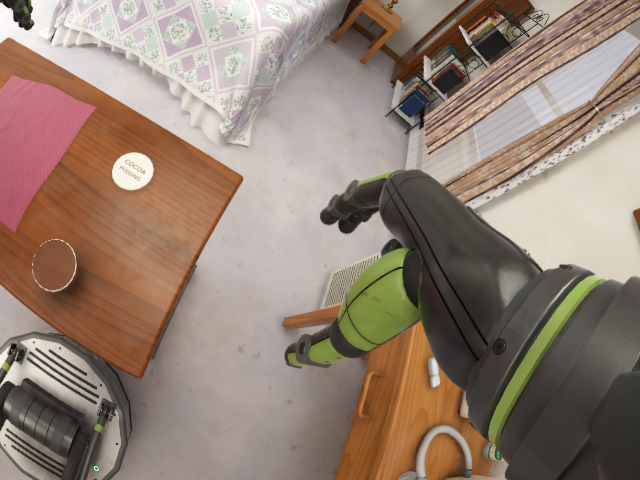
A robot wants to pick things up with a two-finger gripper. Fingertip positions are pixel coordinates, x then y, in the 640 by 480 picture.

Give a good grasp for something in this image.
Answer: [[44, 297], [77, 244]]

